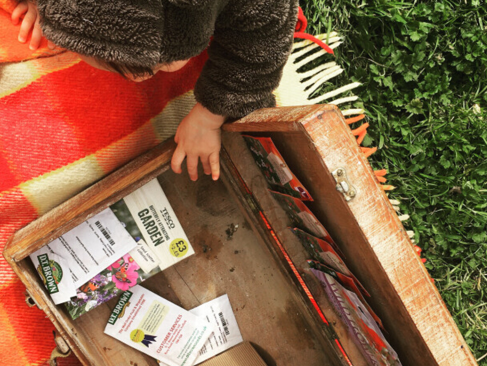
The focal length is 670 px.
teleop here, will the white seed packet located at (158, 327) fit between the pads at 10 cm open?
yes
